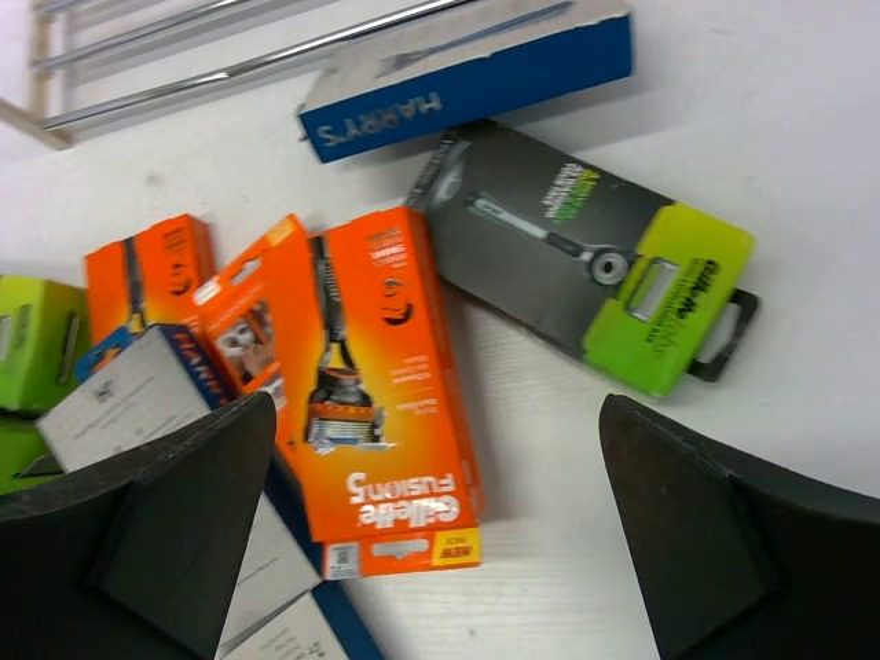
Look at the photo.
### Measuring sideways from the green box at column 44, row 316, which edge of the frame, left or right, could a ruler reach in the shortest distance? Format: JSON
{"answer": "left"}

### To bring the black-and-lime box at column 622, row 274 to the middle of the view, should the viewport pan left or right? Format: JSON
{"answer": "right"}

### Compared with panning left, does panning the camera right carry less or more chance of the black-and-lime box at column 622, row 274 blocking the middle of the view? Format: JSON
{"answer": "more"}

